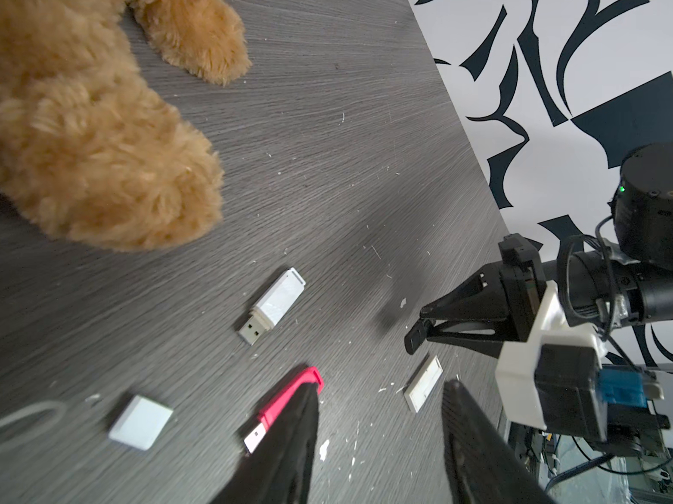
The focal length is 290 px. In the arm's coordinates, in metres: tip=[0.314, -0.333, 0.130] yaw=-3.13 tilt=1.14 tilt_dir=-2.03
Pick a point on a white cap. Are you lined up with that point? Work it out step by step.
White cap: at (140, 421)
Where the gripper would land if it went straight down: (236, 397)
Gap right in the picture: about -0.044 m
Gap up in the picture: about -0.008 m
Picture right, in the arm's axes = (cos(yaw), sin(yaw)) = (cos(-3.13), sin(-3.13)) = (-1.000, -0.012)
Picture up, in the arm's axes = (-sin(yaw), cos(yaw)) = (0.012, -1.000)
Move = gap right * picture right + gap up * picture up = -0.044 * (-1.000, -0.012) + (-0.008) * (0.012, -1.000) = (0.044, 0.009) m
Target = tip + move = (0.314, -0.333) + (0.044, 0.009) = (0.358, -0.324) m
Distance to move = sqrt(0.044^2 + 0.009^2) = 0.045 m
Lined up (within 0.02 m)? 0.045 >= 0.02, so no
